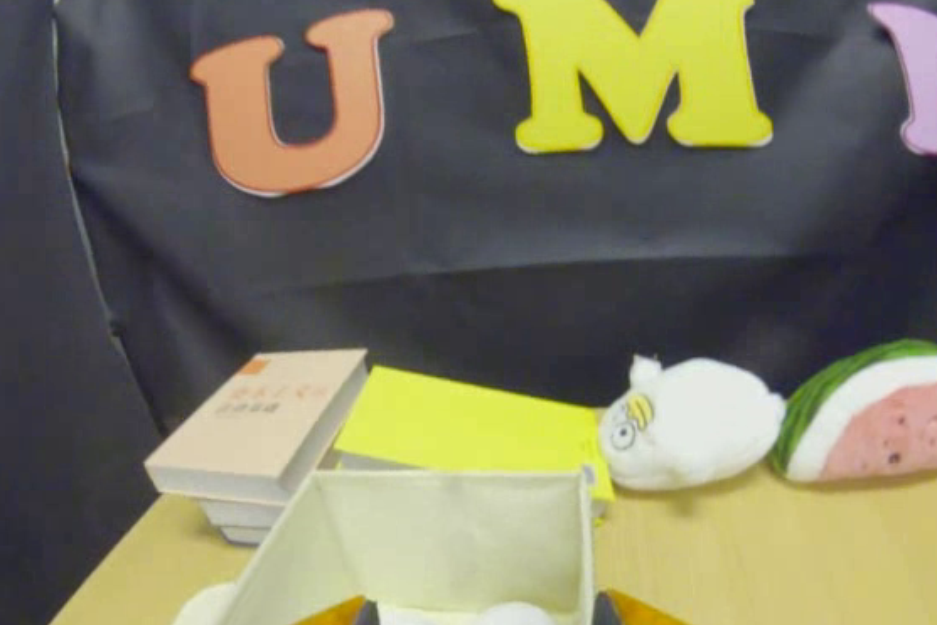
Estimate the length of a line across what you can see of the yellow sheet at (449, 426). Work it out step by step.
Physical size ≈ 25.3 cm
Edge pixels: (353, 409), (600, 455)
Apparent size = √((600 - 353)² + (455 - 409)²) = 251 px
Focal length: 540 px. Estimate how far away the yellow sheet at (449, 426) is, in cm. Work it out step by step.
Distance from the camera = focal length × physical size / apparent size = 540 × 25.3 / 251 = 54.4 cm
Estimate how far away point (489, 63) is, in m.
0.586
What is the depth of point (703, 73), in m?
0.557
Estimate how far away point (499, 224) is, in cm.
69.6
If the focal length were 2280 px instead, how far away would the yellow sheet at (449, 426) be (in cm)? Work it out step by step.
Distance from the camera = focal length × physical size / apparent size = 2280 × 25.3 / 251 = 229.8 cm
